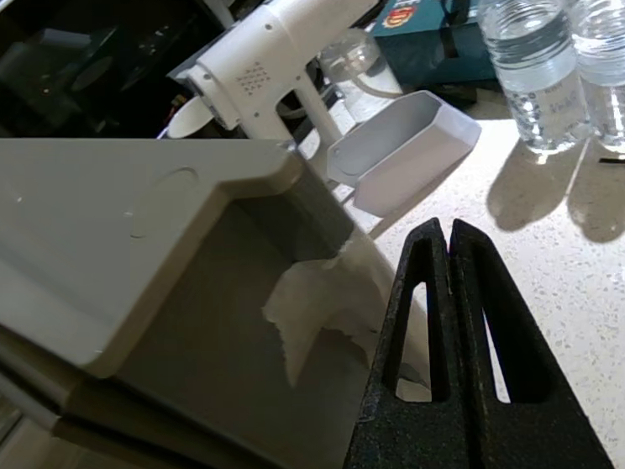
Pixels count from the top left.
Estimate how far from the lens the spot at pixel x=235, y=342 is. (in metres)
Approximately 0.121 metres
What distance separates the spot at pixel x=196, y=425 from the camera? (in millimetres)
Approximately 117 millimetres
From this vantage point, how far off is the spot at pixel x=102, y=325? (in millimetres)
Approximately 103 millimetres
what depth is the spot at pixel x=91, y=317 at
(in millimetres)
Approximately 107 millimetres
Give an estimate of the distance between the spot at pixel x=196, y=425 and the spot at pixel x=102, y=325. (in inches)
Approximately 1.2 inches
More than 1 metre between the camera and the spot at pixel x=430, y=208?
Nope
